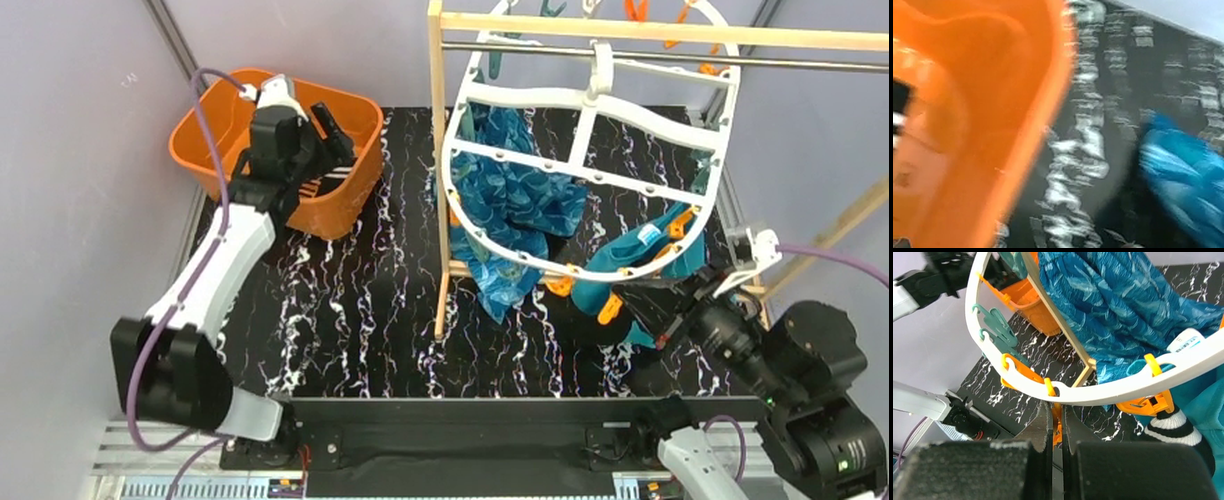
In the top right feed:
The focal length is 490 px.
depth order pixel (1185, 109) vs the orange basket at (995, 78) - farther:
pixel (1185, 109)
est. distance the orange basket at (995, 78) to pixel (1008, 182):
13.6 cm
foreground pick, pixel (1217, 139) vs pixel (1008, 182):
pixel (1008, 182)
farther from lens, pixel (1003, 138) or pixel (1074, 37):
pixel (1074, 37)
